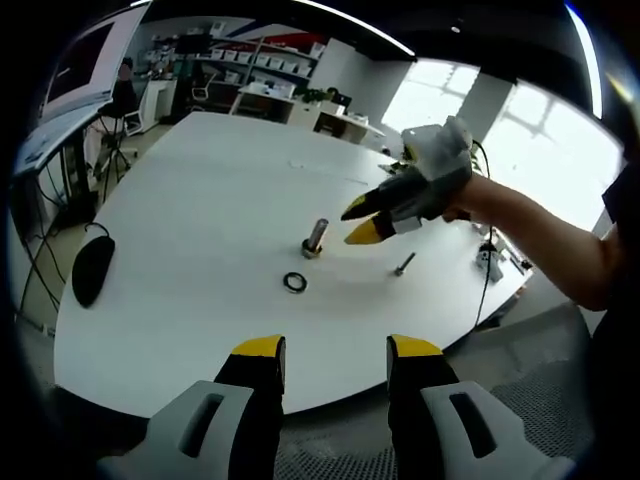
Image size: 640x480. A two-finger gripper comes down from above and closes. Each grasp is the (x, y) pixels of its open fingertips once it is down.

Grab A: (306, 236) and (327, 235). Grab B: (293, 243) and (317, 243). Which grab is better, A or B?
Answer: A

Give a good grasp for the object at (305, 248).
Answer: [[300, 228], [333, 243]]

